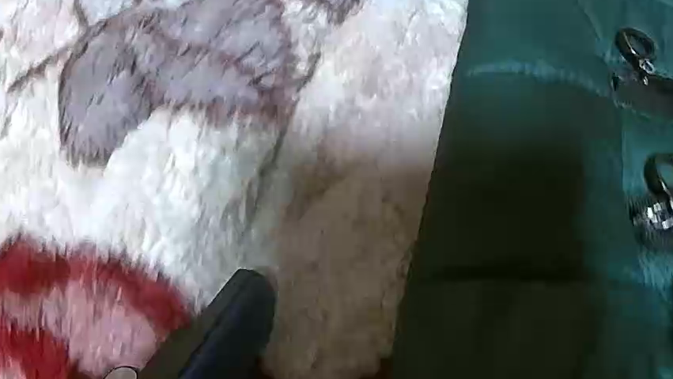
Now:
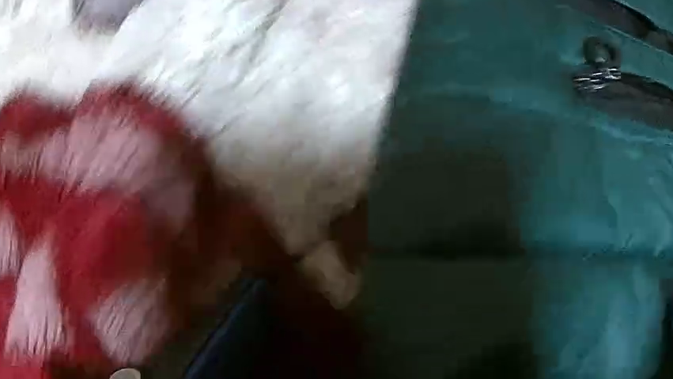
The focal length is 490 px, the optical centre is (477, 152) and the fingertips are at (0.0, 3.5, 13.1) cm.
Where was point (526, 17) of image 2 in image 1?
[582, 128]
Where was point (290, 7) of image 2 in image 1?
[296, 131]
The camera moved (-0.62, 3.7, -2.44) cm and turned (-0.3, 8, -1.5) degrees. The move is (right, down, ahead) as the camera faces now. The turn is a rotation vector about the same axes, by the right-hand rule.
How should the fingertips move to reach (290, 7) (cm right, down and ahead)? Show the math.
Match in image 1: (296, 131)
Lens distortion: too large to triangulate
Depth ≈ 13.8 cm
Right of the camera ≈ -5.7 cm
Down from the camera ≈ -4.5 cm
From the fingertips = (right, down, depth) − fingertips = (-5.7, -4.5, 13.8) − (0.0, 3.5, 13.1) = (-5.7, -8.0, 0.7) cm
Would the fingertips close on that exact spot? no
